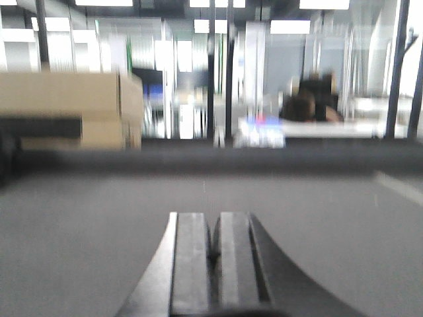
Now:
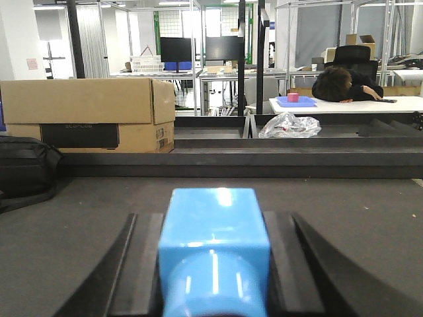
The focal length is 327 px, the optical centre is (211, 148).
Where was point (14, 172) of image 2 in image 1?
out of view
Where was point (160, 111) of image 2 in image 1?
[127, 108]
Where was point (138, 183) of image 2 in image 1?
[100, 180]
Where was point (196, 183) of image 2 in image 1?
[162, 179]
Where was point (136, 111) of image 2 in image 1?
[102, 106]
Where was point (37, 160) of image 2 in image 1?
out of view
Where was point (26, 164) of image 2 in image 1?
out of view
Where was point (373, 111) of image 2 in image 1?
[336, 133]
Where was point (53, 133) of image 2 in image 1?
[11, 127]
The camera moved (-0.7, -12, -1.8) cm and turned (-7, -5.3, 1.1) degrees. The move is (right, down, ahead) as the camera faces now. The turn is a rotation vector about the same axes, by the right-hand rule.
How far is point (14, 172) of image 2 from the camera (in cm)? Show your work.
Match in image 1: out of view, so can't triangulate
Depth: about 85.8 cm
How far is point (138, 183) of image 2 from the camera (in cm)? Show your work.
Match in image 1: (100, 180)
Lens distortion: small
Without the rotation = (100, 180) rotated by (7, 5.3, -1.1) degrees = (133, 141)
Shift in y = 141 - 183 = -42 px
Pixels from centre = 141 - 148 = -7 px
Depth = (focal length * move down - pixels from centre * move ahead) / shift = (327 * (-12) - (-7) * (-1.8)) / (-42) = (-3924 - 12.6) / (-42) = -3936.6 / (-42) = 93.7 cm
